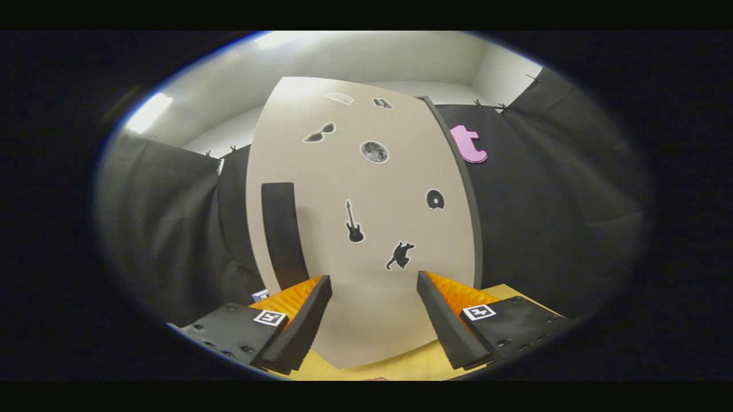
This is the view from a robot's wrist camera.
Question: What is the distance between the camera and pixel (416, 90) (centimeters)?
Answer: 227.7

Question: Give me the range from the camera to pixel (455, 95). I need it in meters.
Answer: 2.278

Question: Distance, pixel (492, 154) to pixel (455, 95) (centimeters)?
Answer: 246.0

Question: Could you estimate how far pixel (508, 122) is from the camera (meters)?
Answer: 0.886

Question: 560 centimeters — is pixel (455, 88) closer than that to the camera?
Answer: yep

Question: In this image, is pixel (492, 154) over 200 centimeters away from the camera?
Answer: nope

